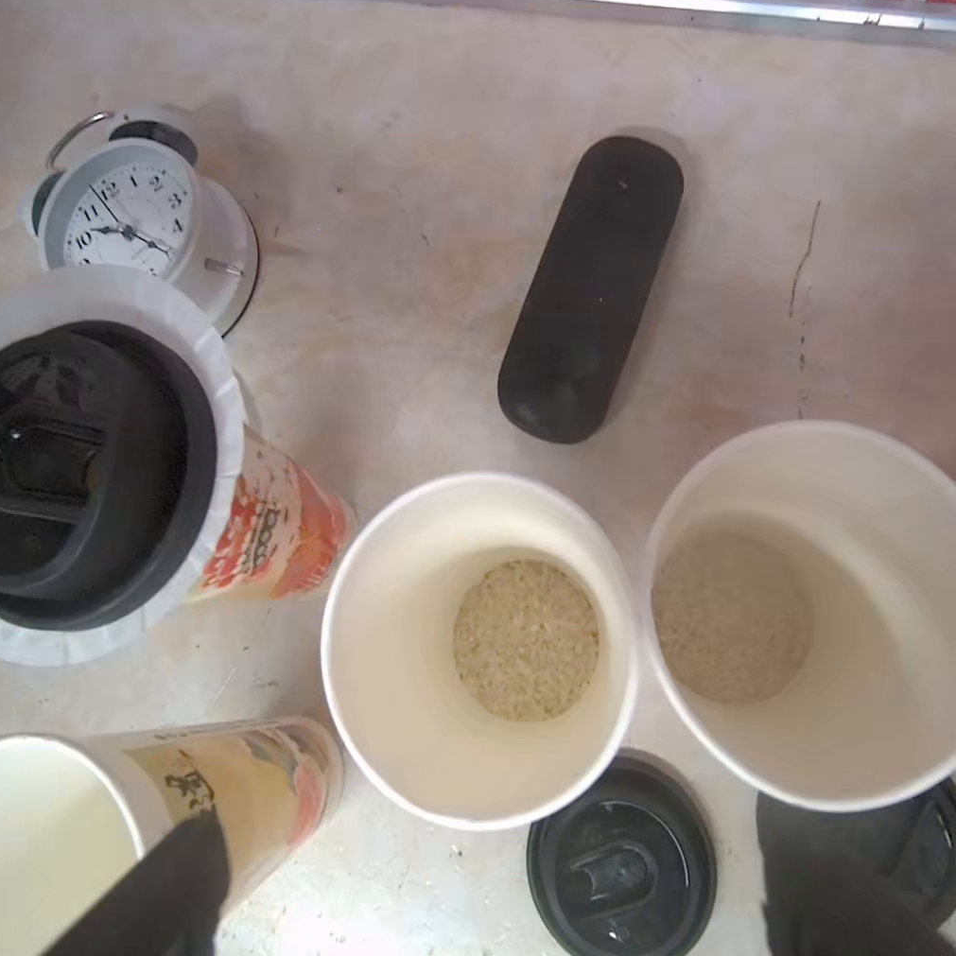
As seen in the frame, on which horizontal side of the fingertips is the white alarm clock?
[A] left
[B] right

A

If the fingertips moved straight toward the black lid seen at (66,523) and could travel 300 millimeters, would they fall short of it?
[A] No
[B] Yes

A

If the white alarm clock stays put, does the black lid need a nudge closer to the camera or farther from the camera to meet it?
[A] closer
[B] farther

B

